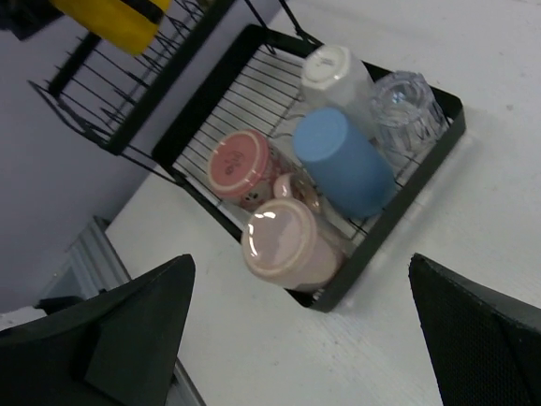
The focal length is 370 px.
- How much does the wrist need to advance for the fingertips to be even with the pale pink cup seen at (285, 244)?
a. 3.1 cm b. 11.2 cm c. 5.9 cm
- b
- How much approach distance remains between the fingertips and the rack seen at (389, 227)?
a. 16.8 cm b. 5.1 cm c. 11.3 cm d. 7.6 cm
- a
- Which way should the end effector shift to line up with the rack seen at (389, 227), left or right?
a. right b. left
- a
- Could you work out how far sideways the hand has to go to line up with the pale pink cup seen at (285, 244)?
- Left 1.6 cm.
